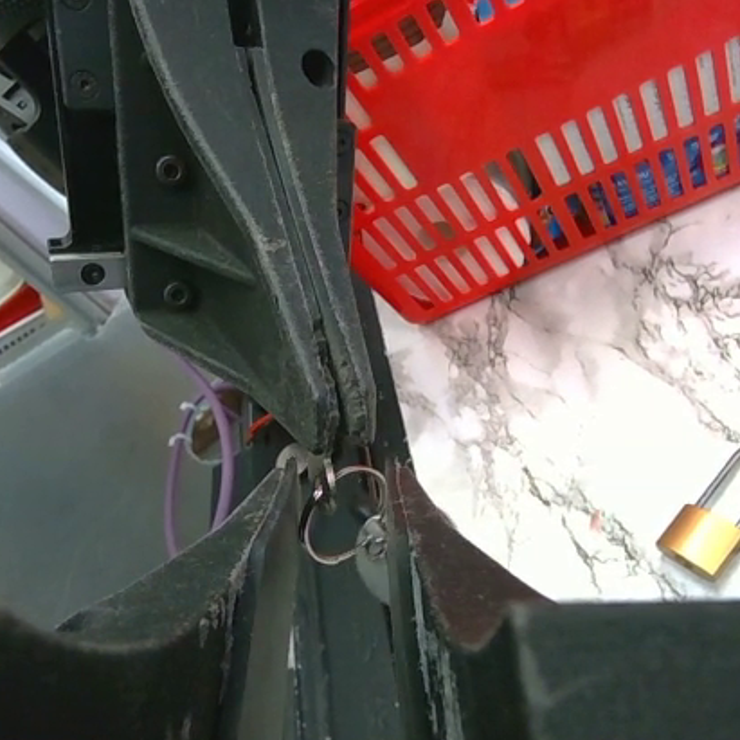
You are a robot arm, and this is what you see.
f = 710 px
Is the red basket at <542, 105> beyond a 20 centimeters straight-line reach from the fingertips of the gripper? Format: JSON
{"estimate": true}
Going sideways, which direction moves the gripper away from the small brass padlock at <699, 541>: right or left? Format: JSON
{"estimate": "left"}
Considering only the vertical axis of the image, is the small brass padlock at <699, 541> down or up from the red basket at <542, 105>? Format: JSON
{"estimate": "down"}
